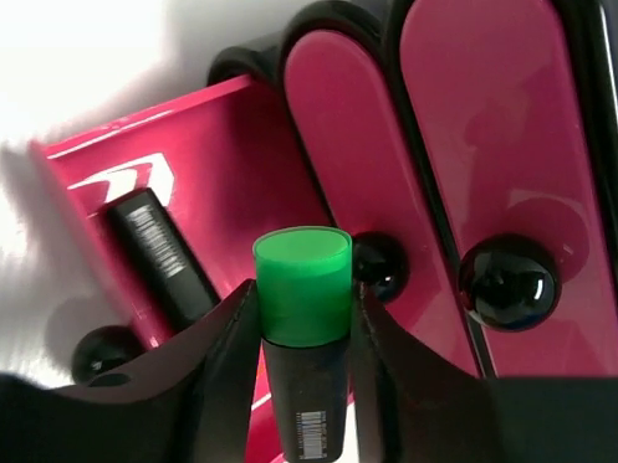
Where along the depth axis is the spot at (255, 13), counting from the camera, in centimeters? About 26.6 cm.
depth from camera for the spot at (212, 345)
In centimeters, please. About 9.4 cm.
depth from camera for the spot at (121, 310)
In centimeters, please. About 20.9 cm.
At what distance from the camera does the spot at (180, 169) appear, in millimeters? About 230 mm.
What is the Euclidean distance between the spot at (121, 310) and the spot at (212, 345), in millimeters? About 131 mm.
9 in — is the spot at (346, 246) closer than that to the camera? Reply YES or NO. YES.
